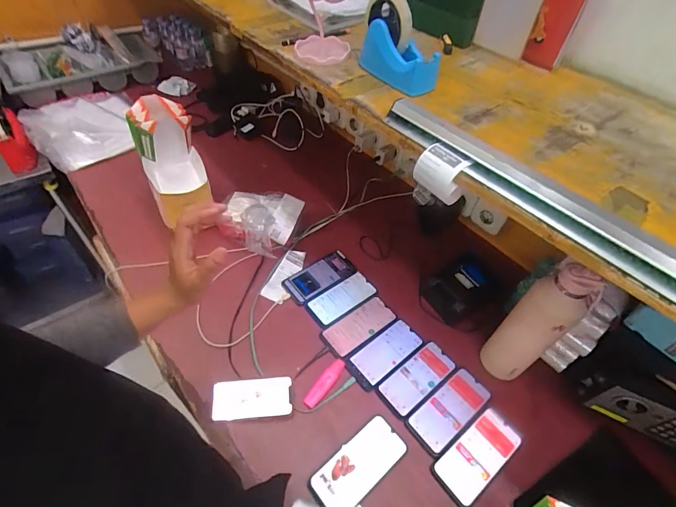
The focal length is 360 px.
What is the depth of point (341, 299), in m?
0.81
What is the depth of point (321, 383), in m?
0.68
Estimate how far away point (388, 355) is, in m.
0.74
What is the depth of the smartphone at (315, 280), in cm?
84.5
